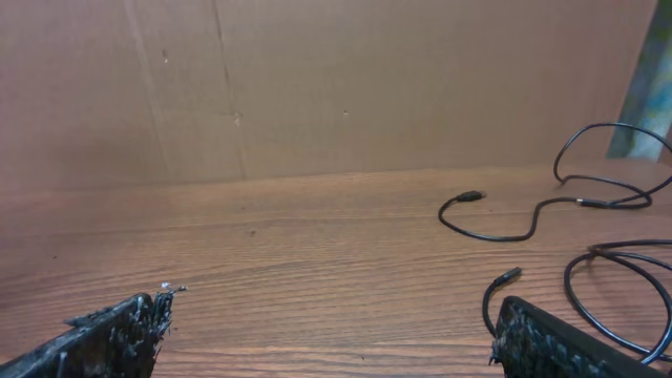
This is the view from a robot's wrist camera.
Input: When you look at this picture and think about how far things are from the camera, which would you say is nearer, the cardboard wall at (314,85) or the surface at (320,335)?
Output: Should be the surface at (320,335).
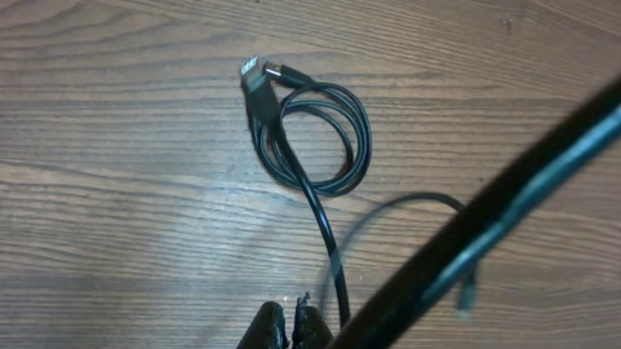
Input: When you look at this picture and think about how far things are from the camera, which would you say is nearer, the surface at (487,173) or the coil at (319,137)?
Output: Should be the coil at (319,137).
